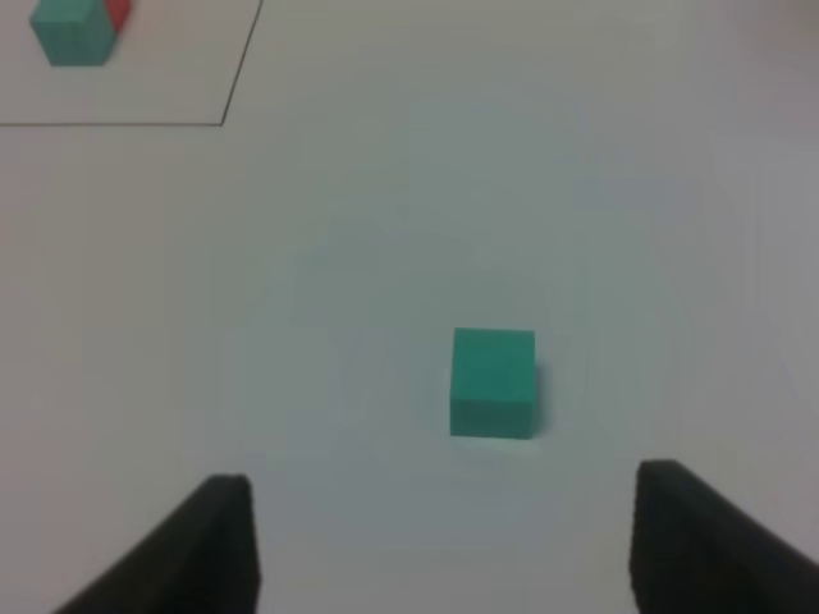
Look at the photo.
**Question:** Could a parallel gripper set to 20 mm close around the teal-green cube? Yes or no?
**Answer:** no

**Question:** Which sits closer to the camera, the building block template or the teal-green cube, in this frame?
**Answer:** For the building block template versus the teal-green cube, closer to the camera is the teal-green cube.

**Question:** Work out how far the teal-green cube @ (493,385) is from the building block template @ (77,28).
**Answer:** Between the teal-green cube and the building block template, the distance is 410 mm.

